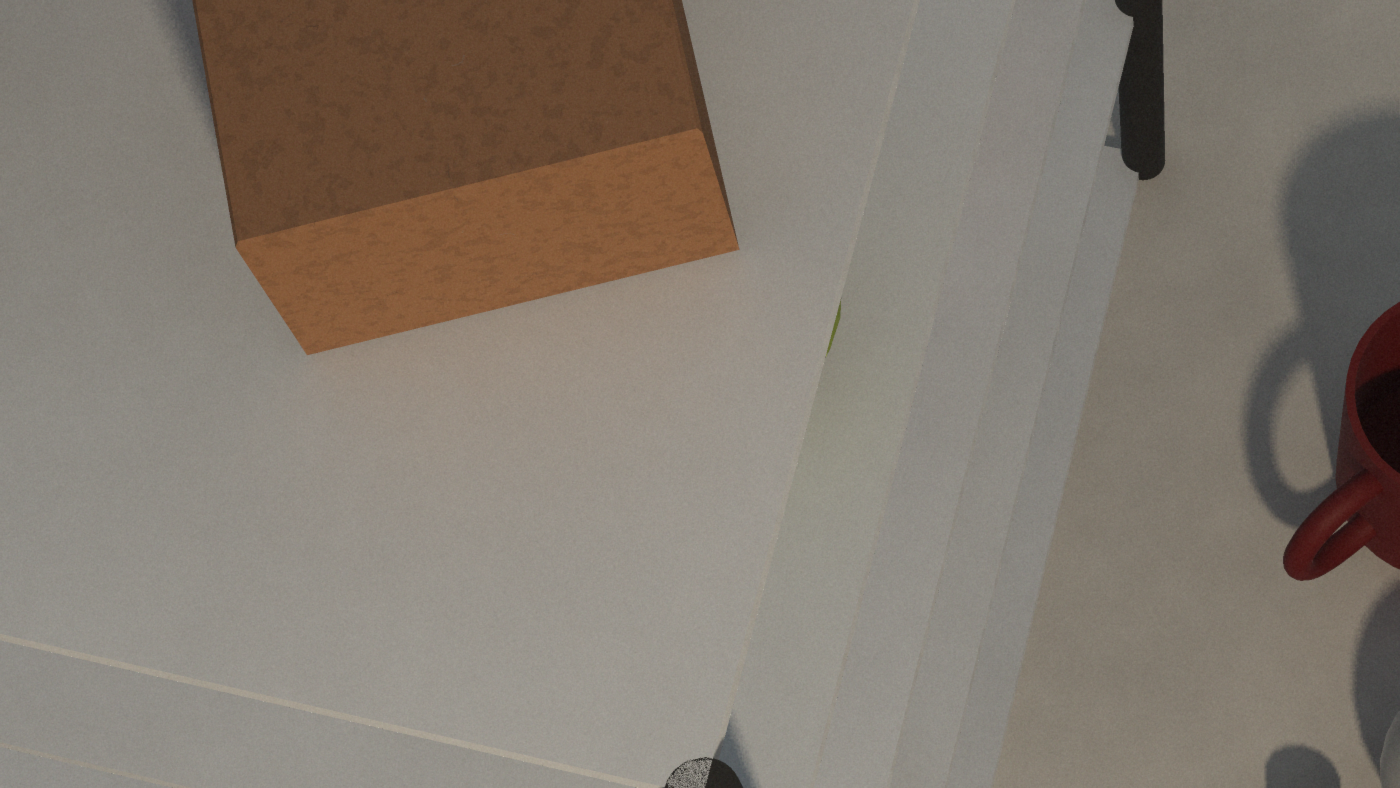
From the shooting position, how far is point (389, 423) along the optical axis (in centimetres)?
74.4

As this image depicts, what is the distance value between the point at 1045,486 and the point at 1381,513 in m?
0.123

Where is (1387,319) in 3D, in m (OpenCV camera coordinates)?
(0.228, -0.025, 1.186)

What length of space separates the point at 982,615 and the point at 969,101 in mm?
267

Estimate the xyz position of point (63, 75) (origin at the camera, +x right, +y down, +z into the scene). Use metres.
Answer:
(-0.139, -0.069, 0.781)

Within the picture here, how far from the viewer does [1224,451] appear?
4.165 ft

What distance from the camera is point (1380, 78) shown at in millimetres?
1310

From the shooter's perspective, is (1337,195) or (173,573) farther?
(1337,195)

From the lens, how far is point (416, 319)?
74.5cm

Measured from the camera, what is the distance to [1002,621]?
1252 mm

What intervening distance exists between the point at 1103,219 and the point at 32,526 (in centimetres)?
62.7

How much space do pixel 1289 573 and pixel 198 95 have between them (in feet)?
1.778

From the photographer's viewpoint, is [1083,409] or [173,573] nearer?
[173,573]

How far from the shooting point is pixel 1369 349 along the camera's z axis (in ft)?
3.914

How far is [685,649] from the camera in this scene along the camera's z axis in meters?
0.719

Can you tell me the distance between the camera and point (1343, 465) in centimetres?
122.2

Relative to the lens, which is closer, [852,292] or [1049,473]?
[852,292]

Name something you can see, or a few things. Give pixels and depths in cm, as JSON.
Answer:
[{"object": "mug", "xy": [1360, 464], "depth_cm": 118.8}]
